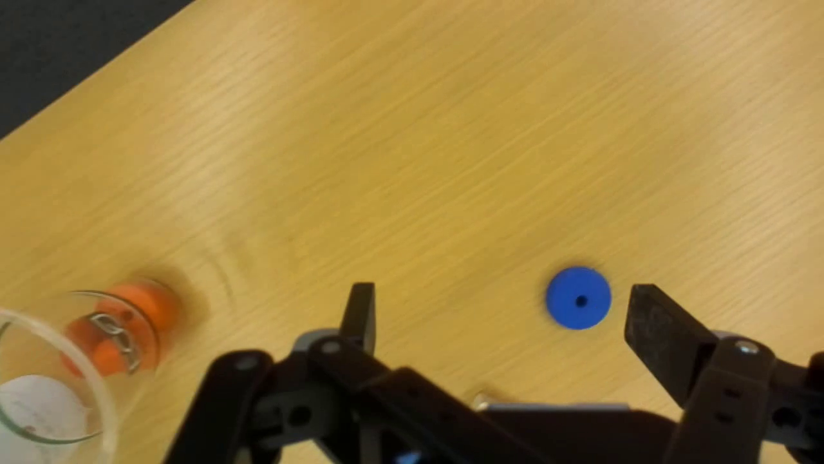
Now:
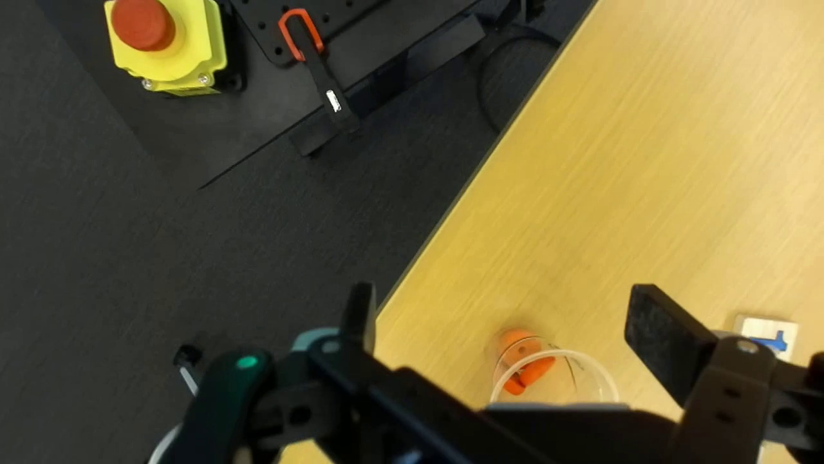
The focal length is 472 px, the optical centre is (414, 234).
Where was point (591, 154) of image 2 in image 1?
[347, 66]
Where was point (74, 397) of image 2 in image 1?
out of view
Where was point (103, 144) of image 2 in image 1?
out of view
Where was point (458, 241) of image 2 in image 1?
[100, 115]
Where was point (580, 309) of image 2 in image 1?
[259, 294]
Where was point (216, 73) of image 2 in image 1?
out of view
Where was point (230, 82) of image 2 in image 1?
out of view
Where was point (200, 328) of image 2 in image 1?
hidden
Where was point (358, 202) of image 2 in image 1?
hidden
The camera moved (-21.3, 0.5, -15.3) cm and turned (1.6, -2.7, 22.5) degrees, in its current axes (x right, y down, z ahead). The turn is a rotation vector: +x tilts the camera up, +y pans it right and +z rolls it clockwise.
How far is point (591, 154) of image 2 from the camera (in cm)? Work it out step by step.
Same point in image 1: (347, 66)
Lens distortion: small
Without the rotation = (347, 66) rotated by (-1.6, 2.7, -22.5) degrees = (314, 115)
Disparity in x = 314 - 591 = -277 px
Pixels from centre = 314 - 414 = -100 px
Depth = (focal length * move right - pixels from centre * move ahead) / disparity = (472 * (-21.3) - (-100) * (-15.3)) / (-277) = (-10053.6 - 1530) / (-277) = -11583.6 / (-277) = 41.8 cm
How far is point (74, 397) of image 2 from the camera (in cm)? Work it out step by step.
Same point in image 1: out of view, so can't triangulate
Estimated depth ≈ 150.8 cm
